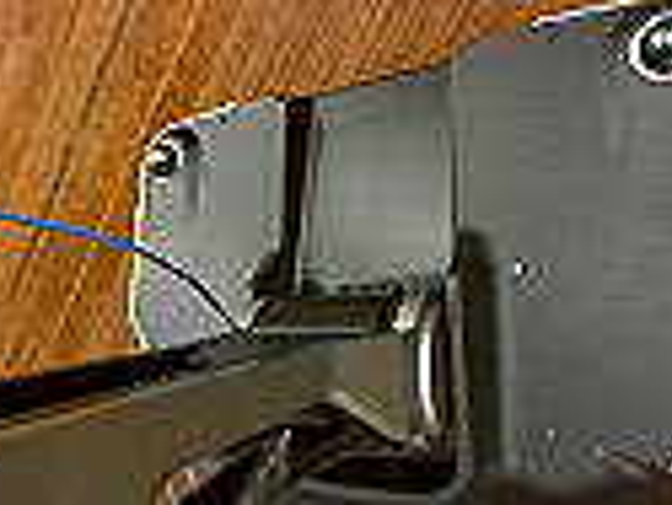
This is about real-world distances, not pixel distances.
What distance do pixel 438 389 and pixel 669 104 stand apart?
0.282 m

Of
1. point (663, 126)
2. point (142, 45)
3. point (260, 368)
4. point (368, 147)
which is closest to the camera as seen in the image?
point (260, 368)

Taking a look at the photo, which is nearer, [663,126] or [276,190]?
[663,126]

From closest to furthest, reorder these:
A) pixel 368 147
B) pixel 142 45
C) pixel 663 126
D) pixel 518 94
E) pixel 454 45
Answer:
pixel 663 126 < pixel 518 94 < pixel 368 147 < pixel 454 45 < pixel 142 45

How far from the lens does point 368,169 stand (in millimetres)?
522

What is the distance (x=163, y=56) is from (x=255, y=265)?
0.656m

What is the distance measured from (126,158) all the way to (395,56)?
633 millimetres

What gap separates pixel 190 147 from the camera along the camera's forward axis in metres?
0.606

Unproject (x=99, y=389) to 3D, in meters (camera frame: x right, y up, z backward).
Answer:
(-0.111, -0.065, -0.236)

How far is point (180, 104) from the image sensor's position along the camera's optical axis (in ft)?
3.236

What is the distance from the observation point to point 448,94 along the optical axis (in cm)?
49.1

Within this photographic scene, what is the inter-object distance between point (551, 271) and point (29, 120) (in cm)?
125.5

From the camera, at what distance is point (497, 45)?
43.6cm

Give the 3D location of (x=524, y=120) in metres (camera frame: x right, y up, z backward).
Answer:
(0.163, 0.115, -0.413)

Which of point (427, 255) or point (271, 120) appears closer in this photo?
point (427, 255)

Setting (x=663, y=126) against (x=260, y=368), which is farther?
(x=663, y=126)

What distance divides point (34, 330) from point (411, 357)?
118.1 cm

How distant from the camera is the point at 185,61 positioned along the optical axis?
96.4cm

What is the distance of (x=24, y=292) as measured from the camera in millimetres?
1234

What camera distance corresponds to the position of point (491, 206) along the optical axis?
414mm

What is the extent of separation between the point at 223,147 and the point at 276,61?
0.348 meters

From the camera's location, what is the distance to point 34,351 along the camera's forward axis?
1.224 meters

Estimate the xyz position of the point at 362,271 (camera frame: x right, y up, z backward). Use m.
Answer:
(0.028, -0.019, -0.497)
